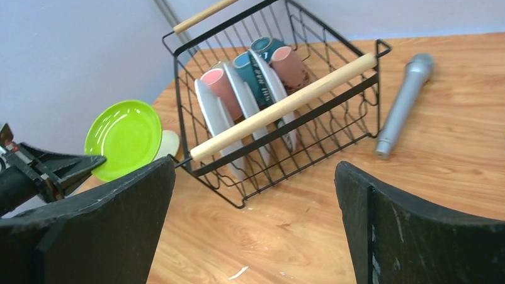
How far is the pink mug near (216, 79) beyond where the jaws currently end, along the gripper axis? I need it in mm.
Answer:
360 mm
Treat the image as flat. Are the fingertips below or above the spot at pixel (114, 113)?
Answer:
below
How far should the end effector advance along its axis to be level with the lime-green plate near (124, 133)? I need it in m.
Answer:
0.234 m
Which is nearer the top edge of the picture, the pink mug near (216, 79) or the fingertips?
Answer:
the pink mug near (216, 79)
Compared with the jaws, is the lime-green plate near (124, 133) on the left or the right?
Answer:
left
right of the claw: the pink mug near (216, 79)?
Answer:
no
